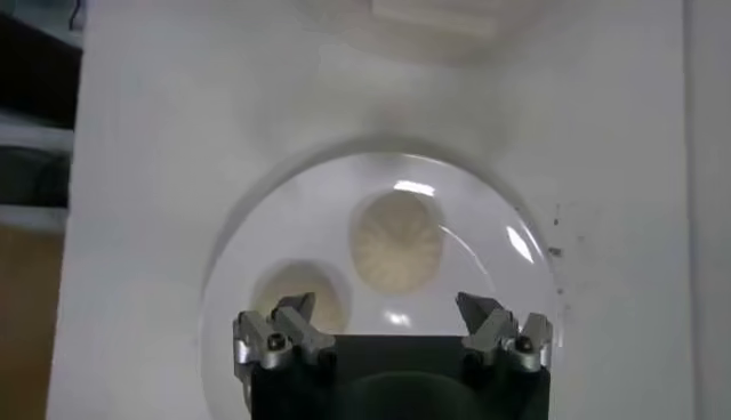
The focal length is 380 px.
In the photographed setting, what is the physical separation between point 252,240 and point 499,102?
255 millimetres

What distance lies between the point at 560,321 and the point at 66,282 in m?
0.422

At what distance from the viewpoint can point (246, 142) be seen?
0.319m

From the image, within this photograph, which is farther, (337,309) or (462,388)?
(337,309)

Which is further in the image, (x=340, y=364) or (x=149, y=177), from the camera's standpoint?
(x=149, y=177)

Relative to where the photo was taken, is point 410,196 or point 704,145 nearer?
point 410,196

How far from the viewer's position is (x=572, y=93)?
0.360 metres

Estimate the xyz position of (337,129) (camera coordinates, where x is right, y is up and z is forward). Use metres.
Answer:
(-0.028, 0.072, 0.328)

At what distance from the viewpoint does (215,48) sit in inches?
12.66

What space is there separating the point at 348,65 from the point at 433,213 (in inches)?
5.99

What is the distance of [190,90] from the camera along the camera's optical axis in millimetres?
317

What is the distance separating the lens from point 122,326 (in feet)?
0.975

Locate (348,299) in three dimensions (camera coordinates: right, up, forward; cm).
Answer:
(-1.8, -7.4, 31.7)

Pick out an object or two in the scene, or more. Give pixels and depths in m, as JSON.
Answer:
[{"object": "plate", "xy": [491, 247], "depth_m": 0.323}]

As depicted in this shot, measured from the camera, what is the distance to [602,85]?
36.4 cm

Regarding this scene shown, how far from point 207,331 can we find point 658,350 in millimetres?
411

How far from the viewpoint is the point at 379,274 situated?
0.321 m

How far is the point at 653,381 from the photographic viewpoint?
0.350 m
